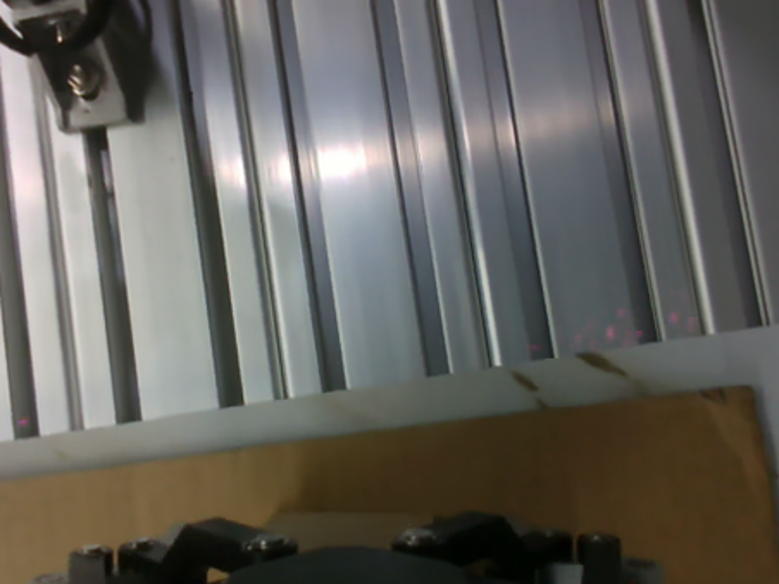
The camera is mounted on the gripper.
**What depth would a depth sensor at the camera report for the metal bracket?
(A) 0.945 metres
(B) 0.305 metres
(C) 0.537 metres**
(B) 0.305 metres

